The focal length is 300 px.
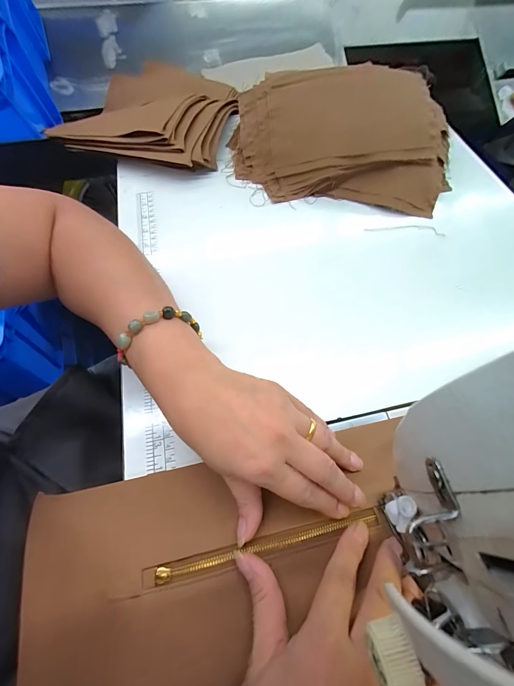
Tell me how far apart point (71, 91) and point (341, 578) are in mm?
852

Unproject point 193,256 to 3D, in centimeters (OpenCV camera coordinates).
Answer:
(-10.4, -14.3, 48.7)

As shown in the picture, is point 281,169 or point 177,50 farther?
point 177,50

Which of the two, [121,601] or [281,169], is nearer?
[121,601]

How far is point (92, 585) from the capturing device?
204 millimetres

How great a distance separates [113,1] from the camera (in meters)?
0.613

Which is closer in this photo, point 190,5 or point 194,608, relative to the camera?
point 194,608

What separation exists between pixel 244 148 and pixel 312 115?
103 mm

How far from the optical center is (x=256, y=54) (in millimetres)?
640

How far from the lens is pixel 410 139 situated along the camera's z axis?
1.218 feet

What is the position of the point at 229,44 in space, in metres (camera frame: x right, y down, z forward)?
(-0.059, -0.638, 0.632)

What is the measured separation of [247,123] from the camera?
420 mm

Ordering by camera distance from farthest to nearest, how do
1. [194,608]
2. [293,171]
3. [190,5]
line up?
[190,5] > [293,171] > [194,608]

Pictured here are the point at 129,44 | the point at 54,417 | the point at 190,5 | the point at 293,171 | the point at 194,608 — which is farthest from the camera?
the point at 129,44

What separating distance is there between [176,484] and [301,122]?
42.8 cm

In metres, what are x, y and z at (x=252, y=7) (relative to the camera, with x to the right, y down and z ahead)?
(-0.010, -0.750, 0.660)

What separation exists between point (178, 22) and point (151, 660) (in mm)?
1047

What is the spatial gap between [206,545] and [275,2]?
3.288 ft

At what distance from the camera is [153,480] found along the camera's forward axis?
0.238 metres

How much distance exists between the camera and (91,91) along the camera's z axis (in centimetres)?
58.8

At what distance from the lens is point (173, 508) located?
0.747ft

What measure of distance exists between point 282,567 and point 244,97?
0.558 metres

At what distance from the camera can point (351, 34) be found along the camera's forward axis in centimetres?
71.1
